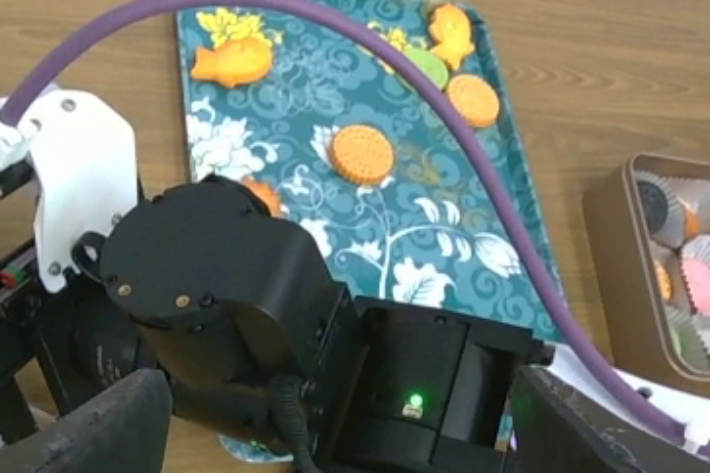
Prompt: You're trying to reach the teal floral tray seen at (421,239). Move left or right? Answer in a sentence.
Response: In this image, the teal floral tray seen at (421,239) sits on the gripper's right.

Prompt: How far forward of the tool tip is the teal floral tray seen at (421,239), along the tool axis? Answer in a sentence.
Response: The teal floral tray seen at (421,239) lies ahead of the gripper tips, along the gripper axis, by 11.7 inches.

